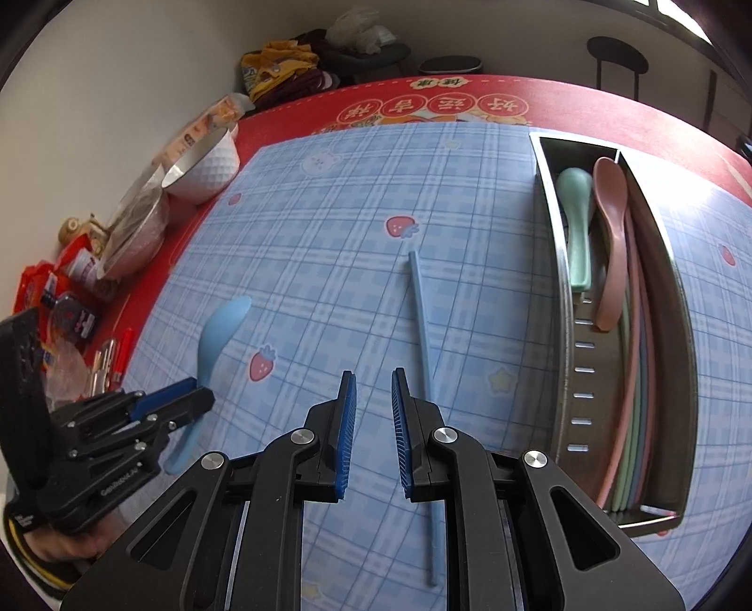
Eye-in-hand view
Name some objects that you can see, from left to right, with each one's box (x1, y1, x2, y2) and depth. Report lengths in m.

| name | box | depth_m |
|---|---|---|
| white textured bowl | [162, 127, 240, 205] | 0.342 |
| blue chopstick | [408, 251, 445, 587] | 0.118 |
| green spoon | [556, 167, 595, 293] | 0.169 |

